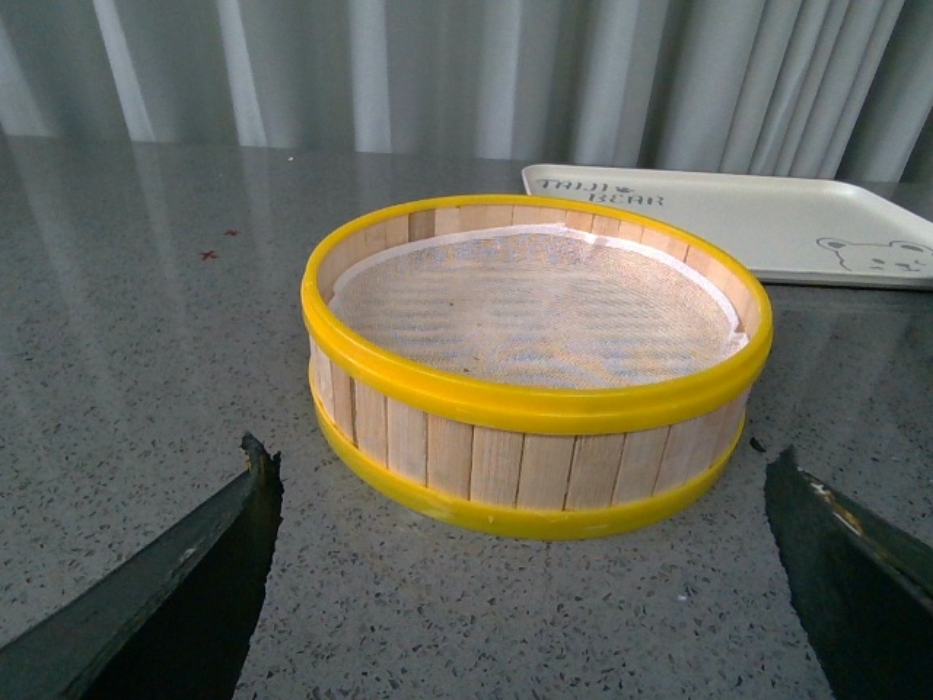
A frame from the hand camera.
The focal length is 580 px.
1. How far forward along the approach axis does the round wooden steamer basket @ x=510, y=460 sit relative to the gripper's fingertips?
I'd say 8.0cm.
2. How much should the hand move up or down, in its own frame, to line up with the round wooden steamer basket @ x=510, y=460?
The gripper should go 6.2cm down.
